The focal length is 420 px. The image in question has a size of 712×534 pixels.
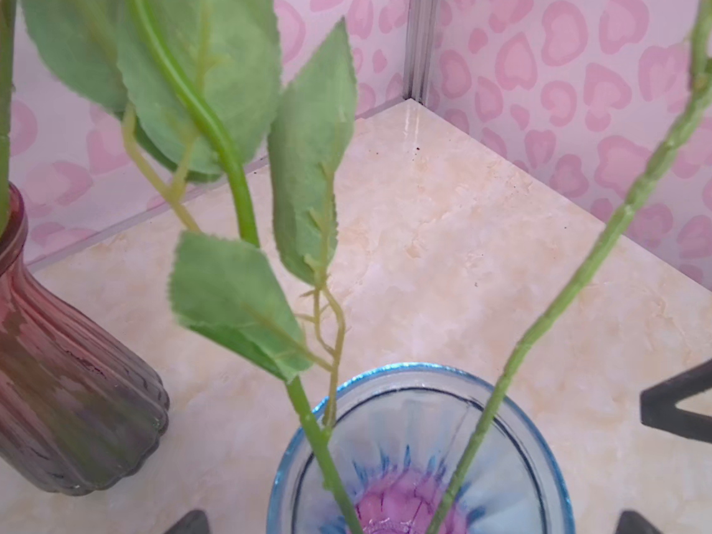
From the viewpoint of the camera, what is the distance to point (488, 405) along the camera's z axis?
0.149 meters

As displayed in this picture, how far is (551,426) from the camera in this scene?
0.363m

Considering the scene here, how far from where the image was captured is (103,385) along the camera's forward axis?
31.3 centimetres

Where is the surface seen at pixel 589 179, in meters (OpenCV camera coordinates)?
(0.349, -0.122, 0.593)

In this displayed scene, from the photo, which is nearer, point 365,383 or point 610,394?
point 365,383

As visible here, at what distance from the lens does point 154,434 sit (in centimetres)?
35.6

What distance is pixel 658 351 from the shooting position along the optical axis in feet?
1.337

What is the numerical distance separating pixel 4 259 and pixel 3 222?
0.061 feet

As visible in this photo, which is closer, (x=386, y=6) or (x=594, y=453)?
(x=594, y=453)

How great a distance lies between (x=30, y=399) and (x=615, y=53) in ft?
2.133

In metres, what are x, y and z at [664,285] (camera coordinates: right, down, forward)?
(0.377, 0.021, 0.465)

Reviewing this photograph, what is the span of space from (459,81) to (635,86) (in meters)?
0.281

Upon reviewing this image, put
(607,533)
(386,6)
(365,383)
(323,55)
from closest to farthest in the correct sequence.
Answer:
1. (323,55)
2. (365,383)
3. (607,533)
4. (386,6)

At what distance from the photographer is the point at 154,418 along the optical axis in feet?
1.171

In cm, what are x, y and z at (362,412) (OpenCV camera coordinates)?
(0.3, 5.4, 16.4)

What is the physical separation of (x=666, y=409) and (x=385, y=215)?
40.2cm

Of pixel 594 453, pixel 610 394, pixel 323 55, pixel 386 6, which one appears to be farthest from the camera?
pixel 386 6

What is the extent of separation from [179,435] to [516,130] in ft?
1.979

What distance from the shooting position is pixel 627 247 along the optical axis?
507 mm

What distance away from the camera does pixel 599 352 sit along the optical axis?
41.0cm

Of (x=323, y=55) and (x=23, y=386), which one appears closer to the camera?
(x=323, y=55)

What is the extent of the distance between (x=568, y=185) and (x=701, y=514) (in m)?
0.450

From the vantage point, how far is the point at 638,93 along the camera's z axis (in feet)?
1.629
